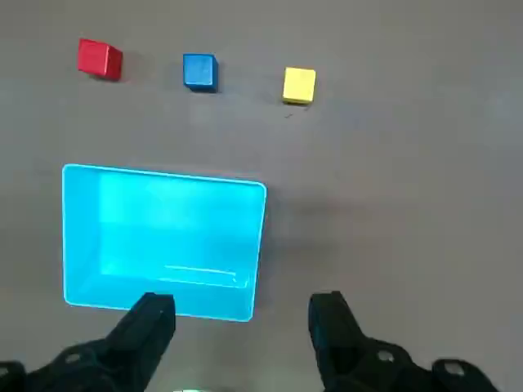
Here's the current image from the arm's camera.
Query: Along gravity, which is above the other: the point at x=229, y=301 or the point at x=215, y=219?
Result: point at x=229, y=301
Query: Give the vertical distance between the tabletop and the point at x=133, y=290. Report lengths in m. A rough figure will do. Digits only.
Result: 0.04
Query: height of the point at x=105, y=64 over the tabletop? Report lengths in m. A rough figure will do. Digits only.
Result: 0.05
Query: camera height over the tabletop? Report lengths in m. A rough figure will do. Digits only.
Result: 0.59
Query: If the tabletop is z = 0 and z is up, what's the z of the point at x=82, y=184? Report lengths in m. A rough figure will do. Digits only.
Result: 0.06
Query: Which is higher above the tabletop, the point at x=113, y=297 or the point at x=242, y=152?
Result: point at x=113, y=297
